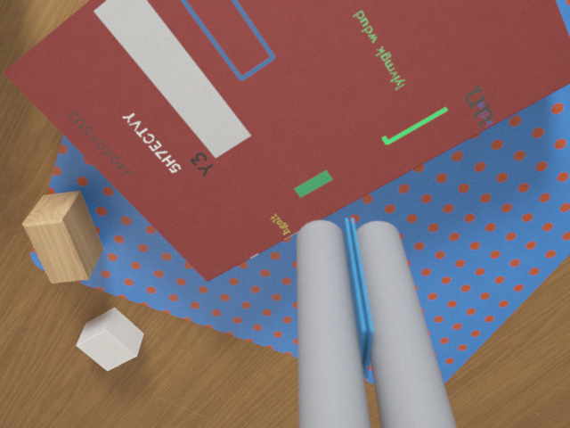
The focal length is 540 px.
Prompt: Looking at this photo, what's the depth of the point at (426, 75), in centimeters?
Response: Roughly 20.4 cm.

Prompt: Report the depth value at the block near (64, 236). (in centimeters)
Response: 25.3 cm, roughly.

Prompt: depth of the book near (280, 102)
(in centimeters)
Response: The depth is 21.0 cm.

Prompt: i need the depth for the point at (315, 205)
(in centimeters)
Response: The camera is 23.6 cm from the point at (315, 205).

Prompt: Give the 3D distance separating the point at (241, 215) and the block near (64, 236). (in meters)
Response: Estimated: 0.086 m.

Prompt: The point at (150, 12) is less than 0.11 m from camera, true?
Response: No.

